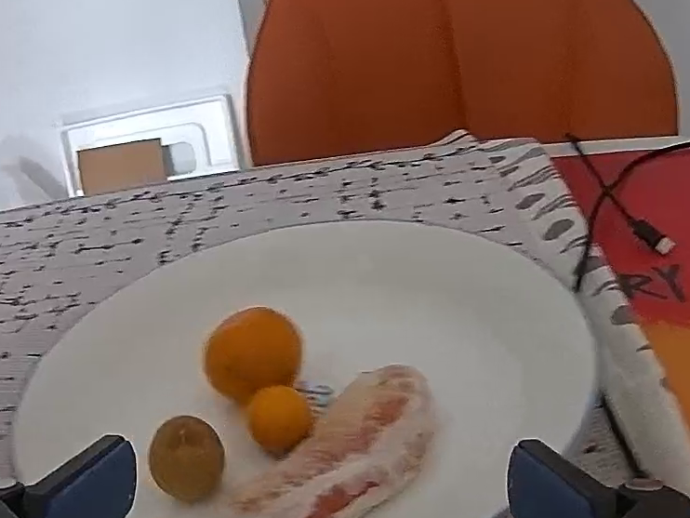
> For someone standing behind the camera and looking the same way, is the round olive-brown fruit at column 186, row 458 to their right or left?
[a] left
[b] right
a
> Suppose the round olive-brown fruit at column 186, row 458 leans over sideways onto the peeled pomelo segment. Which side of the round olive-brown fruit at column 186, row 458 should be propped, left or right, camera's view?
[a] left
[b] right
b
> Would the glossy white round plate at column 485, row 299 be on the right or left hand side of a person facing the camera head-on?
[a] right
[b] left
b
